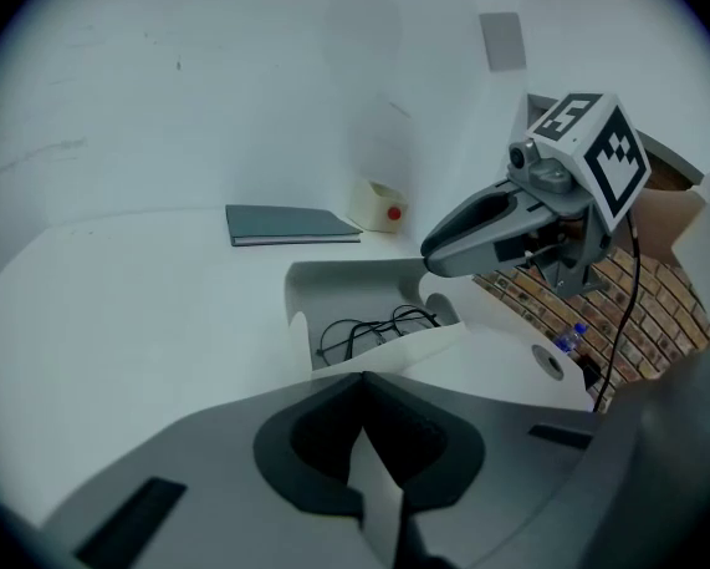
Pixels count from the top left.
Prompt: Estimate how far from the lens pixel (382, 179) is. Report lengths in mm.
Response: 481 mm.

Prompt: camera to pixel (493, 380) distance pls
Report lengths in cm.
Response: 15.9 cm.

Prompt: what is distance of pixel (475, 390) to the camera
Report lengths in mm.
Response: 146 mm.

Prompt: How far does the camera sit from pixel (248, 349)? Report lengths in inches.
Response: 5.1 in.

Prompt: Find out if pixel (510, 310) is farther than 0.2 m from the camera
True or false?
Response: True.

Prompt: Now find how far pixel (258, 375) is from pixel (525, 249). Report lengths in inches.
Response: 8.4 in.

